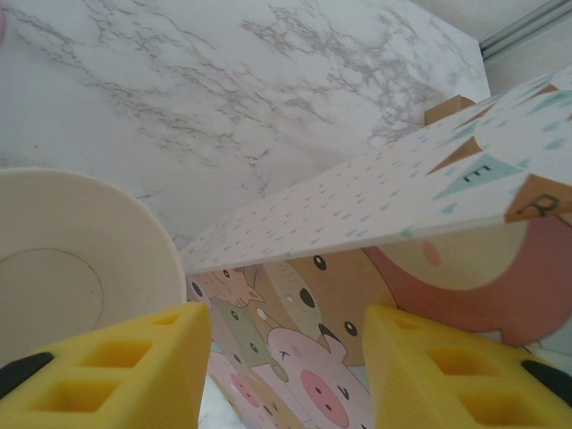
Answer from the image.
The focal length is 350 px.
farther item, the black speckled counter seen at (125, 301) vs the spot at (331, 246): Not found.
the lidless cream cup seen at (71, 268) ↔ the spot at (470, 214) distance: 8.3 inches.
